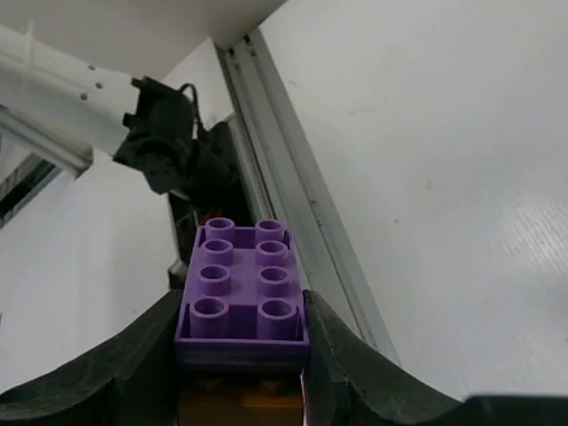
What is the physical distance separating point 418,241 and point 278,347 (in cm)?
31.8

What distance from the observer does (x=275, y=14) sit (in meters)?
0.703

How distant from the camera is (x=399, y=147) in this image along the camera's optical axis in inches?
18.58

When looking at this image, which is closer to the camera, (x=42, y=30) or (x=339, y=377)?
(x=339, y=377)

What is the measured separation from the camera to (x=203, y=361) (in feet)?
0.388

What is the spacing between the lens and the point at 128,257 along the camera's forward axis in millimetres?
647

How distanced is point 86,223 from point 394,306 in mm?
520

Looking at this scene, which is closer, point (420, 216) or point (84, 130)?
point (420, 216)

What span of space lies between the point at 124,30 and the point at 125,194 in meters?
0.233

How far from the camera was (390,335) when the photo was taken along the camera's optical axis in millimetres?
394

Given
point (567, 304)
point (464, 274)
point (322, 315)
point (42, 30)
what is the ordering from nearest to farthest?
1. point (322, 315)
2. point (567, 304)
3. point (464, 274)
4. point (42, 30)

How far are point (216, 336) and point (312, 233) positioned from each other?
374mm

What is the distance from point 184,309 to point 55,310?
2.142ft

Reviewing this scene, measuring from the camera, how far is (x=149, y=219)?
656mm

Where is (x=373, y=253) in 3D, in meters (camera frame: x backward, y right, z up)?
(-0.437, 0.075, -0.035)

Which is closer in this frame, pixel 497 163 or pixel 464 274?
pixel 464 274

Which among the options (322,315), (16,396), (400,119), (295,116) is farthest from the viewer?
(295,116)

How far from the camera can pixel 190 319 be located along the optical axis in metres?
0.121

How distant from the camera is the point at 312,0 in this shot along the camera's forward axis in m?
0.665

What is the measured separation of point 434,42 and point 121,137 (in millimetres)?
311

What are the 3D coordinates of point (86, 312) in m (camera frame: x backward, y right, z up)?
(-0.650, -0.257, -0.129)

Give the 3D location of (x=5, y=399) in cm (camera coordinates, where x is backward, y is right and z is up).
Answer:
(-7.0, -4.0, -2.7)

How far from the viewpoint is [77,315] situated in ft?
2.165
